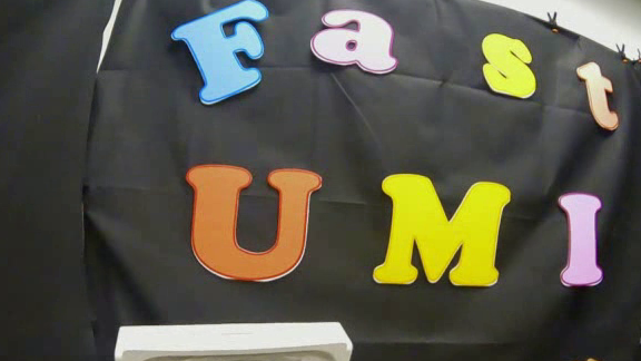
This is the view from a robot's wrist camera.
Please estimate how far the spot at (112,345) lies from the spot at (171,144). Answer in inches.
It's about 23.6 in.

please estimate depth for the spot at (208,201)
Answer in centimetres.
77.5 cm or so.

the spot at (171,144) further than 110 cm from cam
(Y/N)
N

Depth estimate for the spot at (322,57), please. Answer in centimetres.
I'd say 84.1 cm.

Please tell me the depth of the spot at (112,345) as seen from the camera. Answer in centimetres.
68.7 cm or so.

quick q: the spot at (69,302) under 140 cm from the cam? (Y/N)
Y

